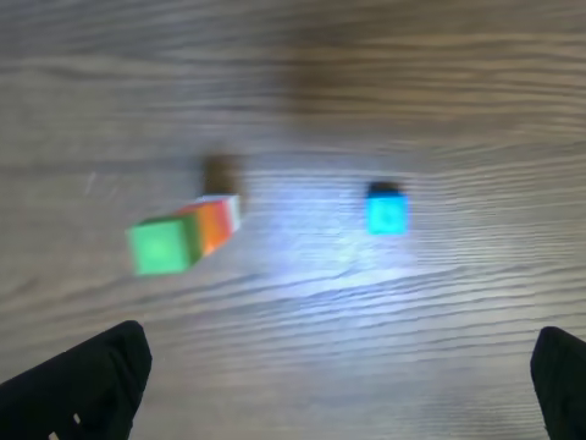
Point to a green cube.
(159, 245)

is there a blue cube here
Yep.

